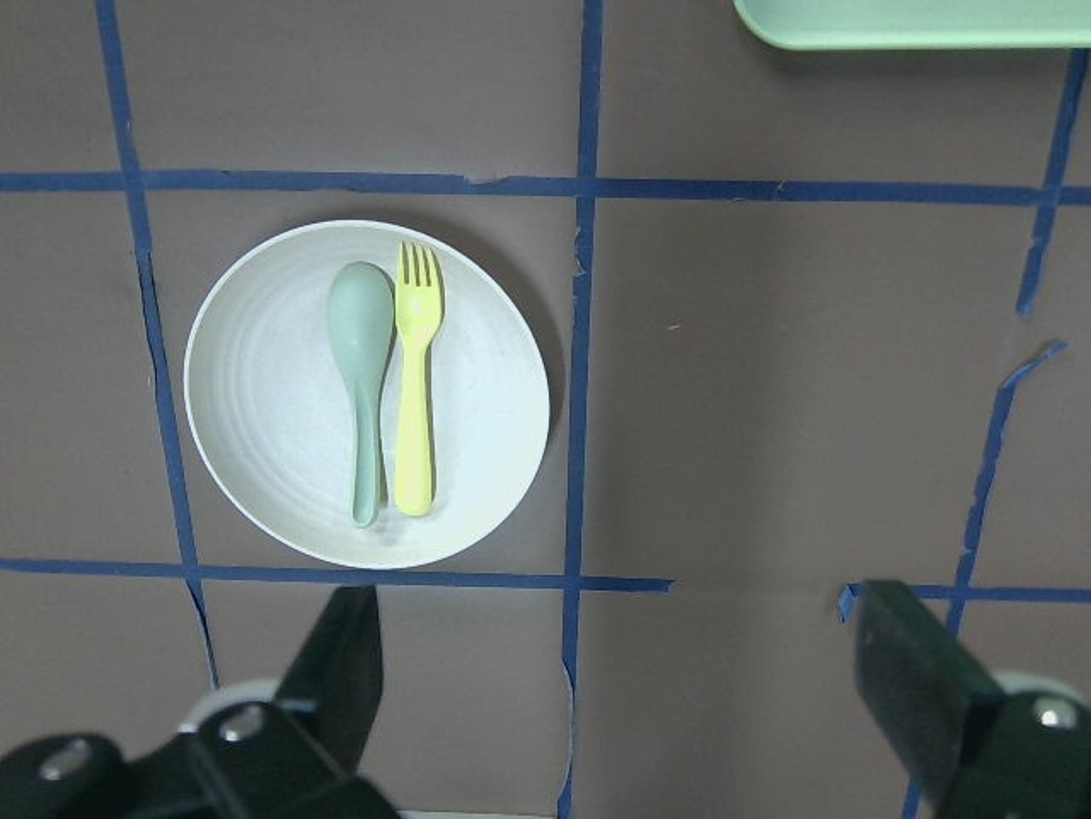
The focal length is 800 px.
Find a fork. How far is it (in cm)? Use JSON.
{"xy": [418, 290], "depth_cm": 41.8}
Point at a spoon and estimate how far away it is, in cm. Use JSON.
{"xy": [362, 302], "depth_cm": 41.7}
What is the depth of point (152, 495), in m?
0.480
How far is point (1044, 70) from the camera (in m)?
0.386
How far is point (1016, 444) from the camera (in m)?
0.453
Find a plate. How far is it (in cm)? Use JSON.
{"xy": [266, 401], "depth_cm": 45.0}
